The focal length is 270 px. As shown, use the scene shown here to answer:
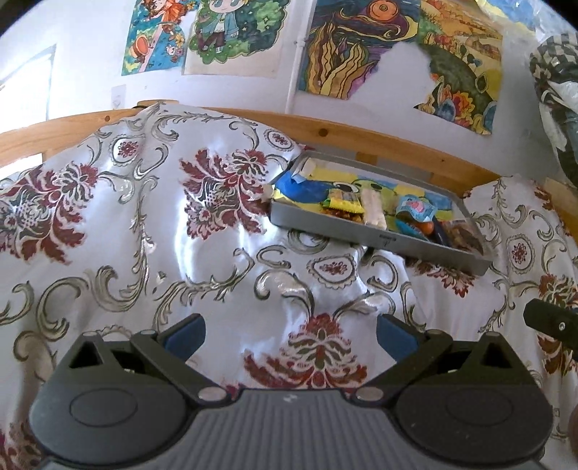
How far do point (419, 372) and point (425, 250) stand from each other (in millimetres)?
320

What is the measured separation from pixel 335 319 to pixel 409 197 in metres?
0.26

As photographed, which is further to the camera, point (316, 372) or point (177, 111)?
point (177, 111)

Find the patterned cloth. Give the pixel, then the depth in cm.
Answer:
[224,260], 30.4 cm

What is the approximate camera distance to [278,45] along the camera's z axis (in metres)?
0.51

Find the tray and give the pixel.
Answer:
(379, 237)

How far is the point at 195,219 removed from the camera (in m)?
0.33

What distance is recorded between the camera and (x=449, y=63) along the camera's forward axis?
1.505 ft

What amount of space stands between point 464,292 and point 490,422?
32.3 centimetres

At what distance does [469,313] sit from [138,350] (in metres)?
0.36

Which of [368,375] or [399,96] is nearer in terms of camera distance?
[368,375]

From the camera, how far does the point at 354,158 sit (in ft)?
1.85

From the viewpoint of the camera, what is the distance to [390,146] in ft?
1.76

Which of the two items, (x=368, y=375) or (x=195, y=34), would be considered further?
(x=195, y=34)

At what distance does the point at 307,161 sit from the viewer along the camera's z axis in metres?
0.55

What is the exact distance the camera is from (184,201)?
0.32 m

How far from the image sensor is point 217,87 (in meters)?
0.58

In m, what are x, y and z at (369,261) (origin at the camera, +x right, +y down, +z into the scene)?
(0.106, 0.014, 0.356)

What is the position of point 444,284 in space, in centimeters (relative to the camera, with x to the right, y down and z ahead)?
(20.3, 4.4, 31.3)
